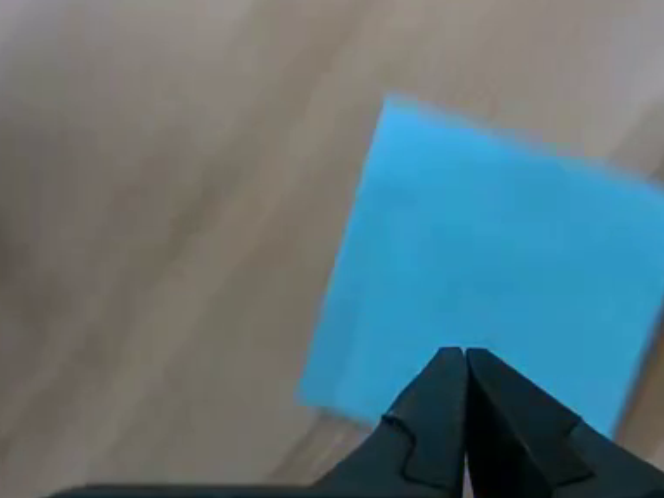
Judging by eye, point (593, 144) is 13.1 cm from the camera.
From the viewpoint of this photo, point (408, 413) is 7.3 cm away.
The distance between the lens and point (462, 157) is 13.7 cm.
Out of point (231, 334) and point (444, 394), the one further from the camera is point (231, 334).
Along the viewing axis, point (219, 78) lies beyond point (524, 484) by 9.0 cm.
